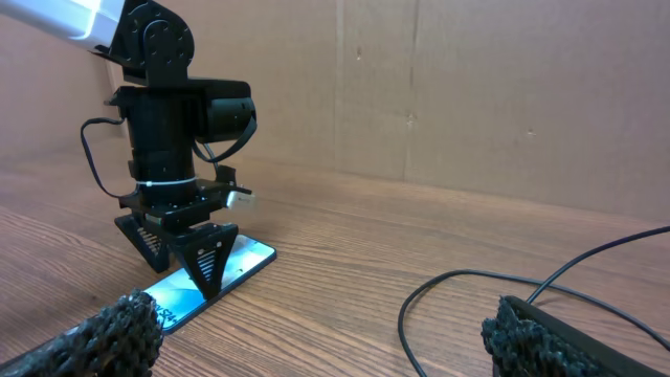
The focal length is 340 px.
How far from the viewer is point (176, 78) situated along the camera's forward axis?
0.308m

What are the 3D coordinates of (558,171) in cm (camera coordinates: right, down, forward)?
(35.8, -2.5, 53.2)

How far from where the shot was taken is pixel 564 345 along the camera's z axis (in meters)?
0.068

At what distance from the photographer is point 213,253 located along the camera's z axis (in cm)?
34.8

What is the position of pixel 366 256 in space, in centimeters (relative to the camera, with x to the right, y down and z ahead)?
(4.5, 8.9, 43.6)

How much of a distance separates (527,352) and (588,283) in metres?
0.386

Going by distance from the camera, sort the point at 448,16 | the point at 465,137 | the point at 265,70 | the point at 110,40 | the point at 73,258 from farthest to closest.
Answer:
the point at 265,70 > the point at 465,137 > the point at 448,16 > the point at 73,258 > the point at 110,40

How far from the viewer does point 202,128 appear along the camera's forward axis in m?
0.348

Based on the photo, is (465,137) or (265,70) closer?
(465,137)

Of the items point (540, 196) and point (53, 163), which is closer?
point (540, 196)

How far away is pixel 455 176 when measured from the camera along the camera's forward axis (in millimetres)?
607

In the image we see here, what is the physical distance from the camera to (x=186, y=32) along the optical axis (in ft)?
1.001

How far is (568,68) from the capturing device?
48.3 cm

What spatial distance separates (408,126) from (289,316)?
0.406 metres

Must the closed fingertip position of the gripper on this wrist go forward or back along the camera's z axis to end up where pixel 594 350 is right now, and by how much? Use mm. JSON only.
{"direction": "back", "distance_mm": 31}

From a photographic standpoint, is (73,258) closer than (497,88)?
Yes

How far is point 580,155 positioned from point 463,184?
0.582ft

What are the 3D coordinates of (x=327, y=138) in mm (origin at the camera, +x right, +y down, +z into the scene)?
(-10, -99, 698)

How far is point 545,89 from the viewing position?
0.504 m

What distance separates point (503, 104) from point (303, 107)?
37.0cm

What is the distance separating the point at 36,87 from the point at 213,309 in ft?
2.947

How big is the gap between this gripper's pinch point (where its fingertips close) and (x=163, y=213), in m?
0.269

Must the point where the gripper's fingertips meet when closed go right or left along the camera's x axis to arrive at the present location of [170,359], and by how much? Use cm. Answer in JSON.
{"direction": "left", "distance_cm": 14.4}

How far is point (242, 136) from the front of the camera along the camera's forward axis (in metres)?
0.379

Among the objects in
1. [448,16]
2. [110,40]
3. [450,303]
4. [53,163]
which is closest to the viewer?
[110,40]

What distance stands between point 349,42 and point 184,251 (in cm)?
47.0

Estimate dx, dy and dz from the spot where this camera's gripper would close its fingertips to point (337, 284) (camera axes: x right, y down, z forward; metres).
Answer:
(0.007, 0.076, 0.292)
